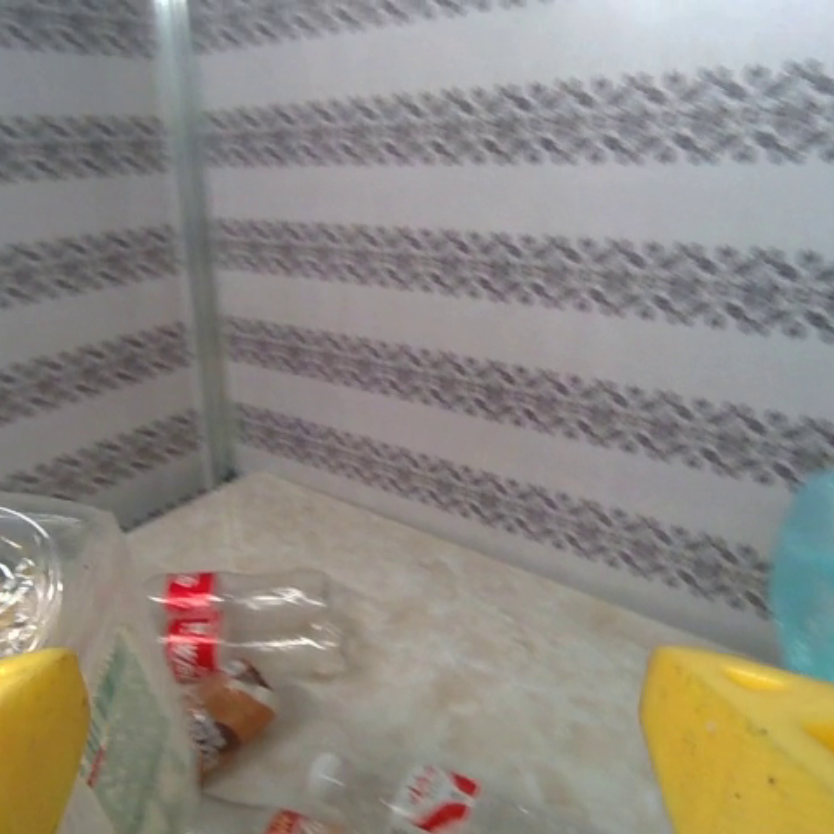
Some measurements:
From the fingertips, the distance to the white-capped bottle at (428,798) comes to 41.0 cm.
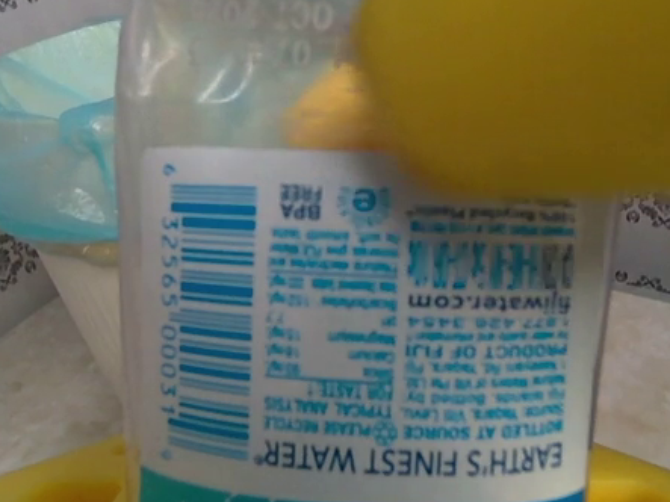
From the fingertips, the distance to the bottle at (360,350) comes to 5.3 cm.
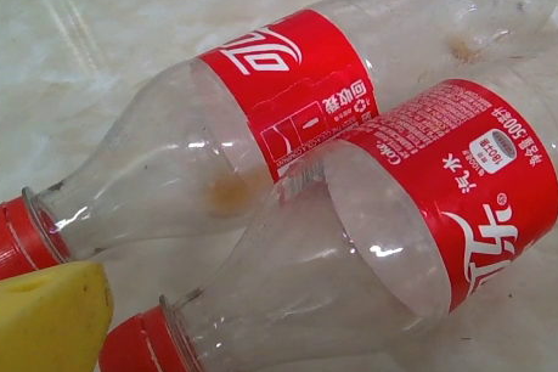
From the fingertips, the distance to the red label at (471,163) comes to 5.3 cm.
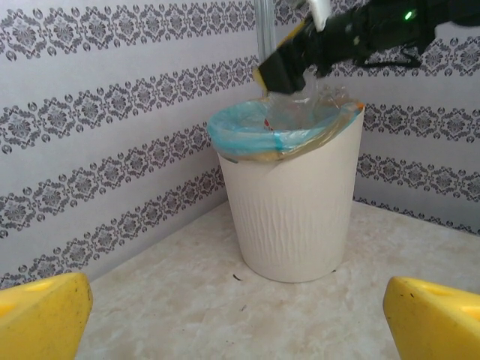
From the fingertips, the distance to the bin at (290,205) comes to 37.5 cm.
